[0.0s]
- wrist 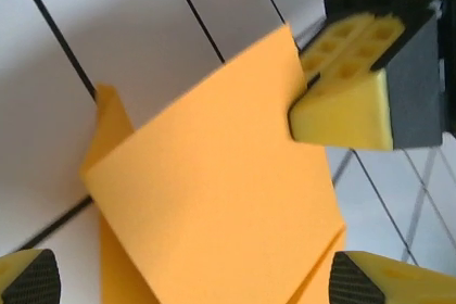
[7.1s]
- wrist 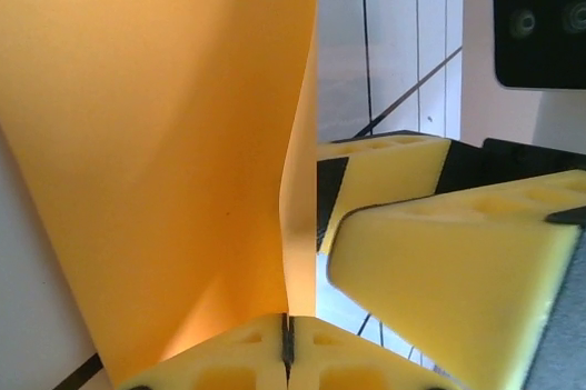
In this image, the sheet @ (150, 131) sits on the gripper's left.
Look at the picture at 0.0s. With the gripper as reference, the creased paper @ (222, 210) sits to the right.
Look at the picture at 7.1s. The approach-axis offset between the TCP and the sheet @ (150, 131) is 15 millimeters.
